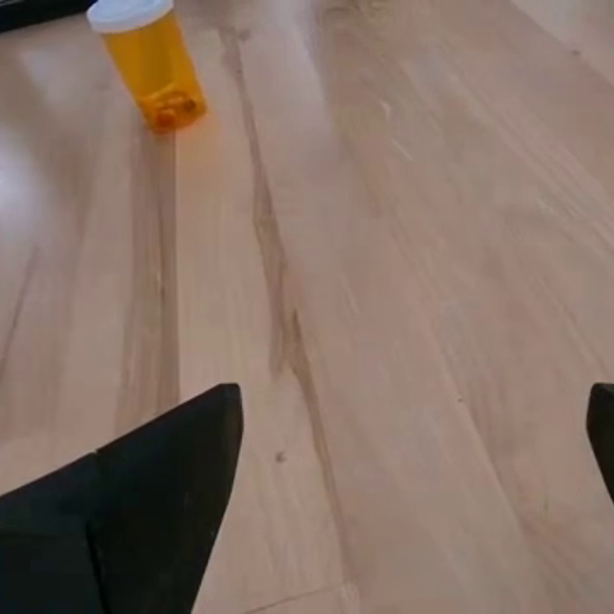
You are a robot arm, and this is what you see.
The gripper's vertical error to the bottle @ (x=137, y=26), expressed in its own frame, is 9.3 cm up.
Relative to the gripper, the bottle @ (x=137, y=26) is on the left.
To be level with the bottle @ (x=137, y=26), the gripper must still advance 22.0 cm.
